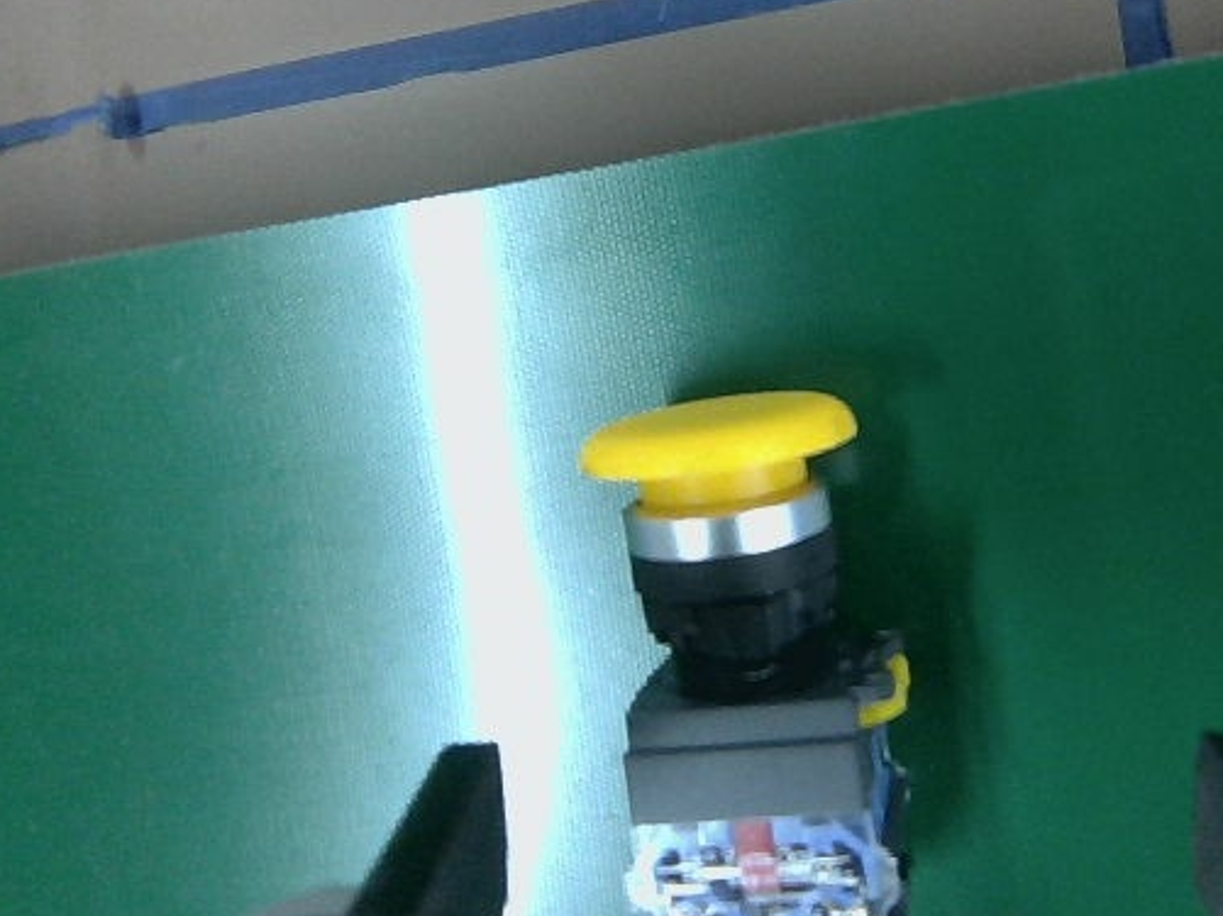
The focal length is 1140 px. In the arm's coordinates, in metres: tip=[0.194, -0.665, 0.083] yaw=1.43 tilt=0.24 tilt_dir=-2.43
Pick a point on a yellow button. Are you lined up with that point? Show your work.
Yellow button: at (731, 453)
Where the gripper would land: (842, 763)
Error right in the picture ≈ -0.012 m
Error up in the picture ≈ 0.045 m
Picture right, in the arm's axes = (cos(yaw), sin(yaw)) = (cos(1.43), sin(1.43)) = (0.140, 0.990)
Picture up, in the arm's axes = (-sin(yaw), cos(yaw)) = (-0.990, 0.140)
Move = error right × picture right + error up × picture up = -0.012 × (0.140, 0.990) + 0.045 × (-0.990, 0.140) = (-0.046, -0.006) m
Target = tip + move = (0.194, -0.665) + (-0.046, -0.006) = (0.148, -0.671) m
Length of the move = √((-0.046)² + (-0.006)²) = 0.046 m
Lined up (within 0.02 m)? 0.046 ≥ 0.02, so no
